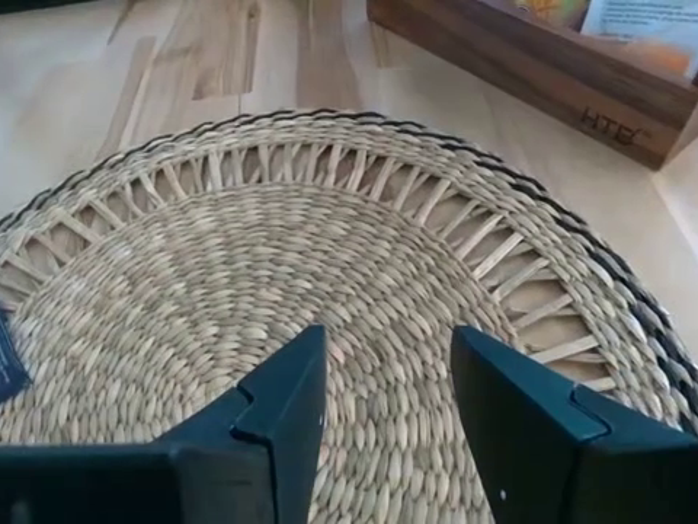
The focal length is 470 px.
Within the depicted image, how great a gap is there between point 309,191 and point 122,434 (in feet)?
0.486

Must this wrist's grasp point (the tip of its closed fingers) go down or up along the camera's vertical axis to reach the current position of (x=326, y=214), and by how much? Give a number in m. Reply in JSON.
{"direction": "up", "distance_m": 0.044}

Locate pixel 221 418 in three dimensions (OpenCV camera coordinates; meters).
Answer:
(-0.017, 0.021, 0.063)

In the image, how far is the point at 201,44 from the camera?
37.6 cm

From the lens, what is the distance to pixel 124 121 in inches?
12.88

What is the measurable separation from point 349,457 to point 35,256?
20.7cm

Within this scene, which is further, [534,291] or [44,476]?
[534,291]

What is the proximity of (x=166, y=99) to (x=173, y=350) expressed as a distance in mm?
204

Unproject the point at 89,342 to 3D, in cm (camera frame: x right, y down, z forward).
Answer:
(-12.2, 3.8, 22.2)

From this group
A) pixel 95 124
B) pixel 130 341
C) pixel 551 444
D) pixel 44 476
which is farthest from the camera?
pixel 95 124

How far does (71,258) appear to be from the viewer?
0.838ft

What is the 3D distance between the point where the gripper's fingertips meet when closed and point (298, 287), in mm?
122

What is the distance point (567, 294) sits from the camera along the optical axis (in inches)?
8.17

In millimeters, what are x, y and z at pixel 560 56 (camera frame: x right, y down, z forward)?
(117, -113, 259)

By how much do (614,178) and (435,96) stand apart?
118mm

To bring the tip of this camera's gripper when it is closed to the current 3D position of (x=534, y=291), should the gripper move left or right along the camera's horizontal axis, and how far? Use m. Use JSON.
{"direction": "right", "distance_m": 0.072}

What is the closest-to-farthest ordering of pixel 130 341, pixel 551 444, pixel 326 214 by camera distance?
pixel 551 444
pixel 130 341
pixel 326 214

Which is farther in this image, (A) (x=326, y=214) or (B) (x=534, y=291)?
(A) (x=326, y=214)

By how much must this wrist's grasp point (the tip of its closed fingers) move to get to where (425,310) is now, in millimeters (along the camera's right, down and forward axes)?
(23, 3, 102)

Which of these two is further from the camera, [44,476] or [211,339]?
[211,339]

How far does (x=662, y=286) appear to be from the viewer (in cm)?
20.5

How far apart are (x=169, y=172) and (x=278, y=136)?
2.74 inches

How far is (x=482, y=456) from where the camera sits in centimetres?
8.8

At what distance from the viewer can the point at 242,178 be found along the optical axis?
27.5 cm

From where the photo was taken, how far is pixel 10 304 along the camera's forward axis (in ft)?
0.794

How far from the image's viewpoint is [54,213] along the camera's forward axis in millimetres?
279

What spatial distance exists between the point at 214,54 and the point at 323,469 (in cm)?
31.8
